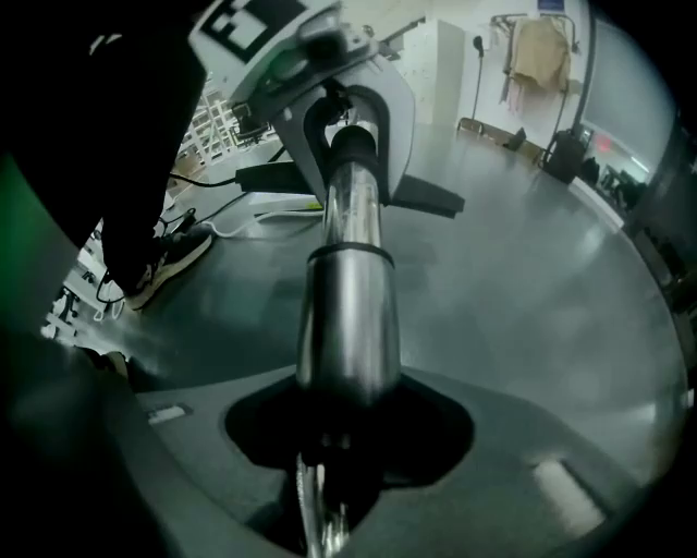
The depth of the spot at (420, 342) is 7.2 in.
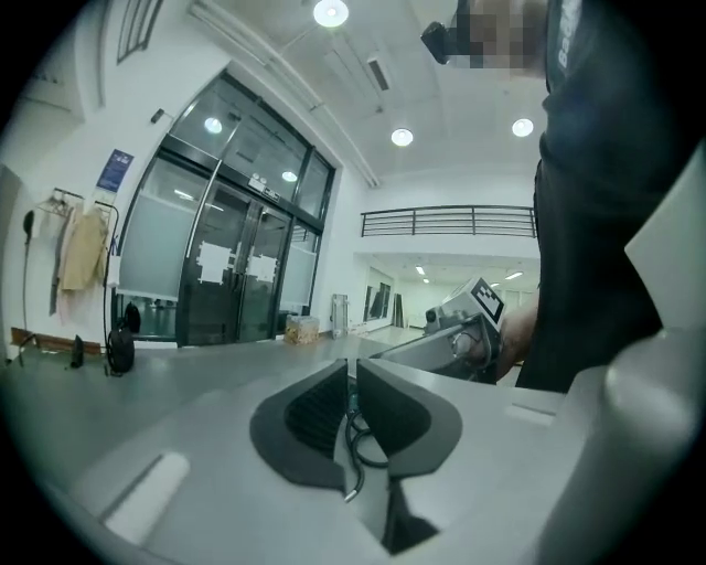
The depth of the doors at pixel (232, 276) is 88.8 in.
